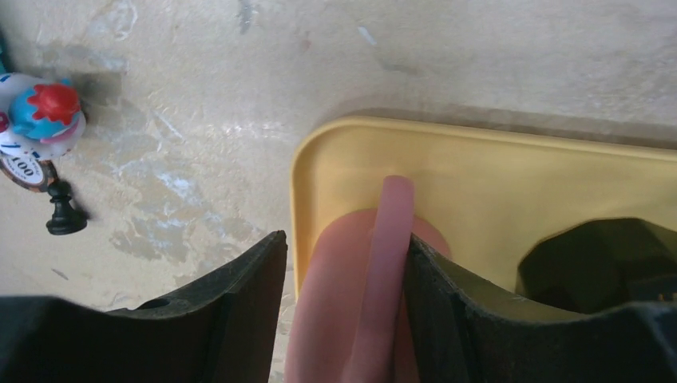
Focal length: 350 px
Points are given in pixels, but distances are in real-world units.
Question: Measure how far pixel column 441, row 279 and pixel column 352, row 186 are from each other.
Answer: ~97mm

Question: Looking at this photo, is pixel column 441, row 279 or pixel column 471, row 17 farther from where the picture was taken?
Answer: pixel column 471, row 17

Question: I want to know how far pixel column 394, row 335 is from the camera.
Answer: ~118mm

Question: Quick check: how far is pixel column 19, row 260 from pixel column 553, row 75?
Answer: ~388mm

Question: Please tell me the depth of pixel column 352, row 186 as seen from the camera.
Answer: ~181mm

Question: What distance separates pixel column 553, row 75 from the camera?
Answer: ~138mm

